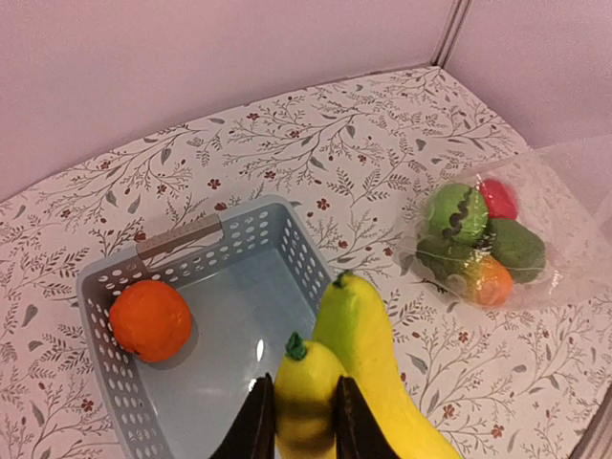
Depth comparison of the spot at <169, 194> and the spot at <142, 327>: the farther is the spot at <169, 194>.
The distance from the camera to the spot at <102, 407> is 9.8 inches.
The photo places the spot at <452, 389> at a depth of 11.7 inches.
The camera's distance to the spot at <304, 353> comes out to 3.2 inches.
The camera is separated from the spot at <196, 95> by 18.0 inches.
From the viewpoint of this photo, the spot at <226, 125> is 18.5 inches away.
